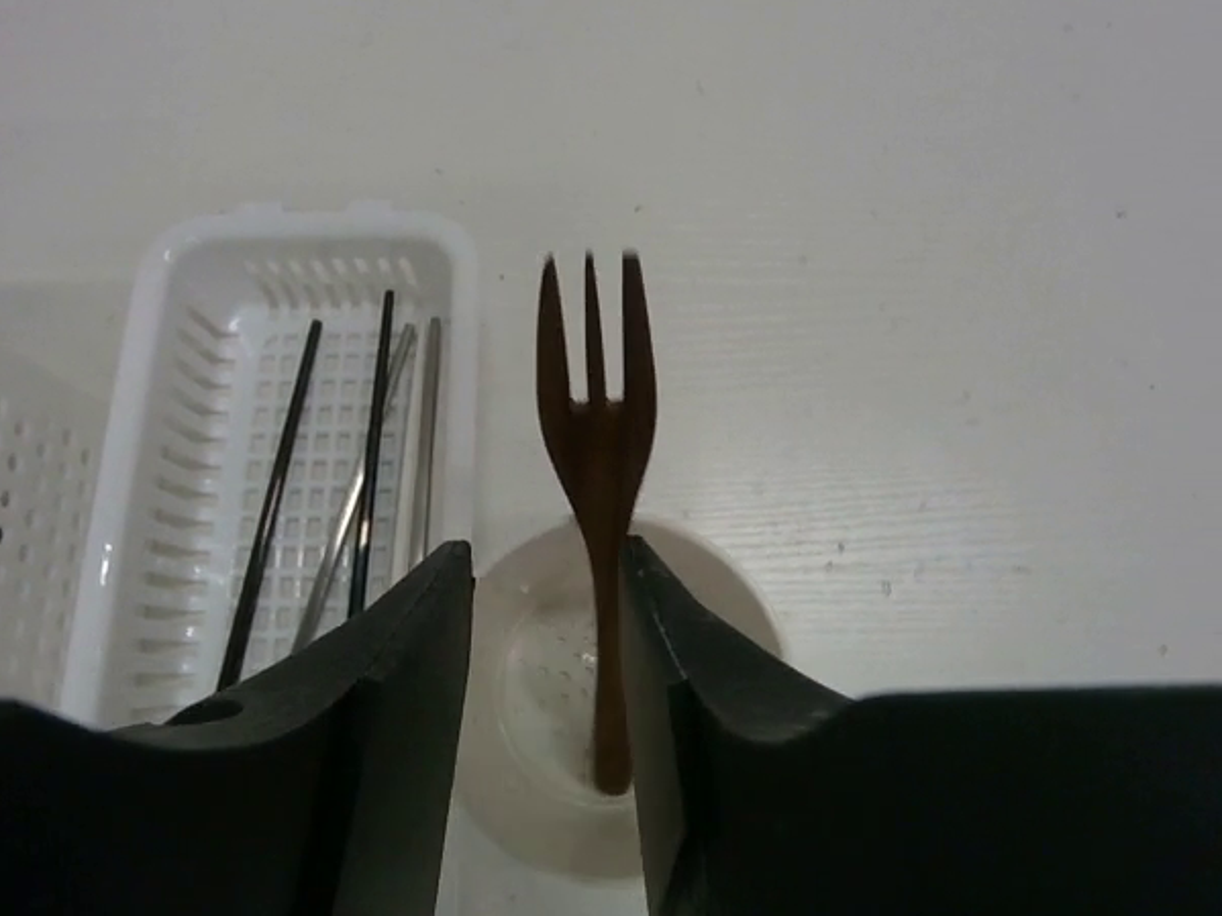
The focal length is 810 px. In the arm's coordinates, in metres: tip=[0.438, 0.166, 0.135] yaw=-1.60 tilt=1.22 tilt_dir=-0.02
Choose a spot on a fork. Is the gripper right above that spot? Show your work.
Fork: at (598, 441)
Spot straight below the gripper: (569, 630)
Error right in the image ~ 0.010 m
Error up in the image ~ 0.020 m
Image right, in the arm's axes = (cos(yaw), sin(yaw)) = (cos(-1.60), sin(-1.60)) = (-0.029, -1.000)
Image up, in the arm's axes = (-sin(yaw), cos(yaw)) = (1.000, -0.029)
Move = error right * image right + error up * image up = 0.010 * (-0.029, -1.000) + 0.020 * (1.000, -0.029) = (0.020, -0.011) m
New position = tip + move = (0.438, 0.166) + (0.020, -0.011) = (0.458, 0.155) m
Distance to move = sqrt(0.020**2 + (-0.011)**2) = 0.023 m
Lined up (within 0.02 m)? 0.023 >= 0.02, so no
